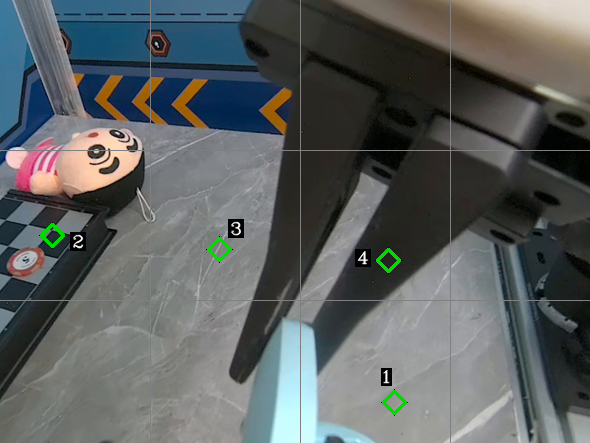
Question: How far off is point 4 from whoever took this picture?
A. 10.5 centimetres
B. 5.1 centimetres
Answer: A

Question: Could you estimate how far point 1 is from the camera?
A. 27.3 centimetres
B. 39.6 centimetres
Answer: B

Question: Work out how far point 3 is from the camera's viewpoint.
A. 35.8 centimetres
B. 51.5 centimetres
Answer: B

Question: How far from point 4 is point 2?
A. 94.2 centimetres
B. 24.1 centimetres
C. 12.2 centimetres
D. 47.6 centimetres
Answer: D

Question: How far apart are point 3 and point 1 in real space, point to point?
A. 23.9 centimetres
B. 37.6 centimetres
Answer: A

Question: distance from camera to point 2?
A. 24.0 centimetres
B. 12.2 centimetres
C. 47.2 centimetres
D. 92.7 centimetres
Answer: C

